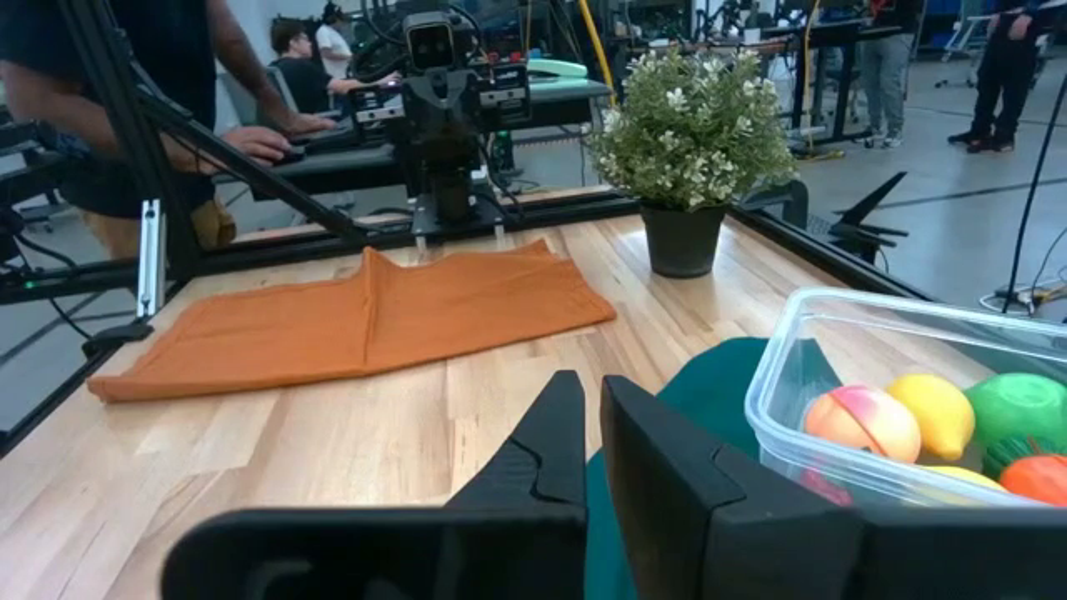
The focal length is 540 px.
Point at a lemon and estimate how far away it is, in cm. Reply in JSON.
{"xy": [934, 414], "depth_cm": 28.8}
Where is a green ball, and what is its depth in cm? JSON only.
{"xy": [1022, 409], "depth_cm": 28.2}
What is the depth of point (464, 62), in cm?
55.9
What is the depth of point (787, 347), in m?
0.31
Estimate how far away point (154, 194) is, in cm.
67.0
